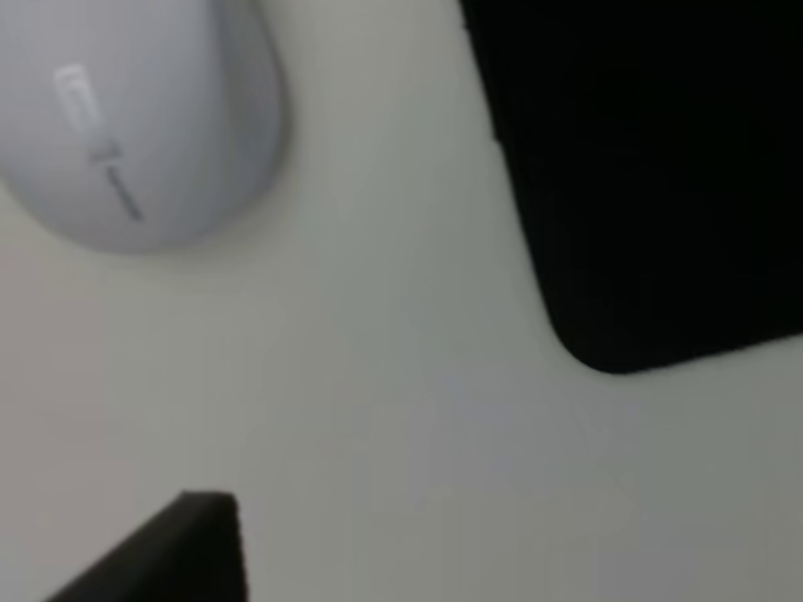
Give me the fingertip distance to the mouse at (x=141, y=86). Report lengths in centimetres. Return JSON.

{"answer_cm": 12.2}

